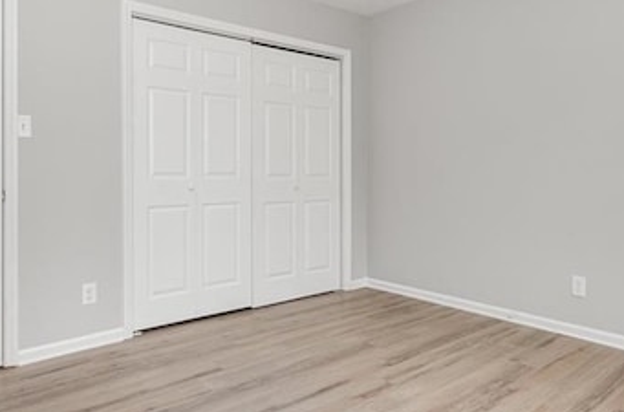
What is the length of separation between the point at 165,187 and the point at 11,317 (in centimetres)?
115

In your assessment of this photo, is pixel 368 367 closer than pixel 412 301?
Yes

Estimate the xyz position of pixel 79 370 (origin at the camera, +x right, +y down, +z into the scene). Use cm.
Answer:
(-125, 88, 272)

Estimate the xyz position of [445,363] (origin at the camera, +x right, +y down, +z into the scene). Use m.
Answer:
(0.75, 0.87, 2.73)

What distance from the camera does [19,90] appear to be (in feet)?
8.91

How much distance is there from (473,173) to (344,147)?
1204 mm

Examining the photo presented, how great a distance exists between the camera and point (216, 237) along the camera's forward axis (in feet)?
12.0

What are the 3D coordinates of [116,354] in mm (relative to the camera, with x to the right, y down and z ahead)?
(-1149, 865, 2957)

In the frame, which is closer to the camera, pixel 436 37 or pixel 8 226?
pixel 8 226

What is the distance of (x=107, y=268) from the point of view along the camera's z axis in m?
3.09

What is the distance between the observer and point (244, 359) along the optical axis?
2.84m

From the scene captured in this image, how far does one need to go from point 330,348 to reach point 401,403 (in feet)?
2.54

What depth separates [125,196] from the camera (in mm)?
3138

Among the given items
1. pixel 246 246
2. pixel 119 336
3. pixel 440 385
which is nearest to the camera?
pixel 440 385

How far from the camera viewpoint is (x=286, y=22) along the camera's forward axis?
12.6ft

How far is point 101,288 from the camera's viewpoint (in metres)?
3.08

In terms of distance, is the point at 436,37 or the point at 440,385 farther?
the point at 436,37

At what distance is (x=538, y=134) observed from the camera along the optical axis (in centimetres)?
325

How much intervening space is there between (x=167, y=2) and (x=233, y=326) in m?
2.25

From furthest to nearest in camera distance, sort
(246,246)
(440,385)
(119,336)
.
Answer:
(246,246)
(119,336)
(440,385)

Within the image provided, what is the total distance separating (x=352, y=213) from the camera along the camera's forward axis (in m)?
4.43

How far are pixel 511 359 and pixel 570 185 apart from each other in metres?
1.20

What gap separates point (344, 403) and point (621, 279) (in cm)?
189
